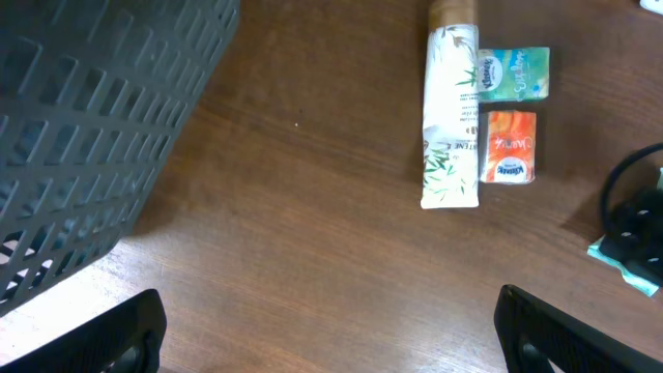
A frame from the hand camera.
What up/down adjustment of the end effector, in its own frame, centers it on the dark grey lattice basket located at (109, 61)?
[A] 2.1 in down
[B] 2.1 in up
B
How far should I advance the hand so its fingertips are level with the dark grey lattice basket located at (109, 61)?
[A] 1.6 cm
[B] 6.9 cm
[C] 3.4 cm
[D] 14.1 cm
D
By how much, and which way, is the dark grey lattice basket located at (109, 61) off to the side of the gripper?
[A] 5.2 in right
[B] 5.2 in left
B
